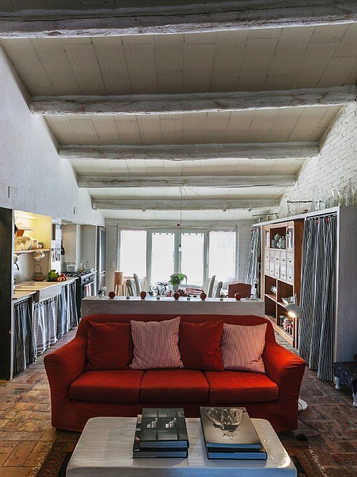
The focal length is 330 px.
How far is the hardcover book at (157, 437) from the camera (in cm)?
201.8
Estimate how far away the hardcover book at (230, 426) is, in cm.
215.0
